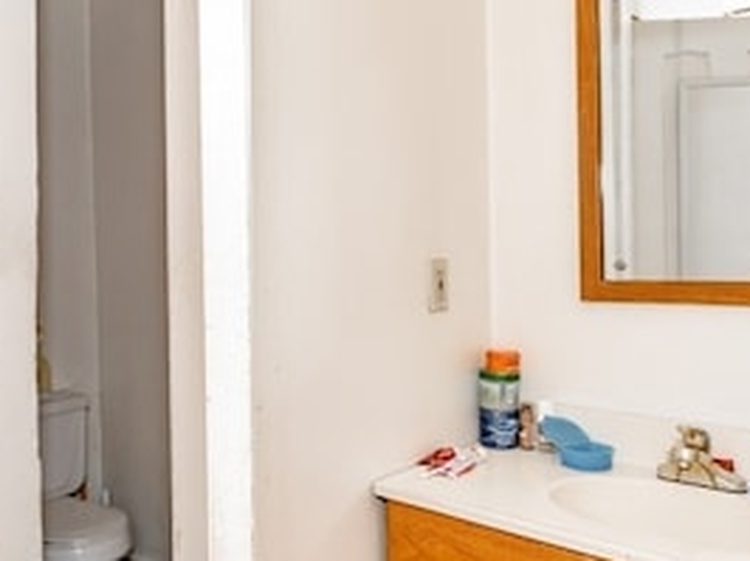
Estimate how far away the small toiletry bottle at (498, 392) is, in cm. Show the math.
Opposite edges: (498, 347), (498, 449)
Real size ≈ 22.4 cm
Size in the image = 449 − 347 = 102 px
Focal length ≈ 730 px
Distance = focal length × real size / size in the image = 730 × 22.4 / 102 = 160.3 cm
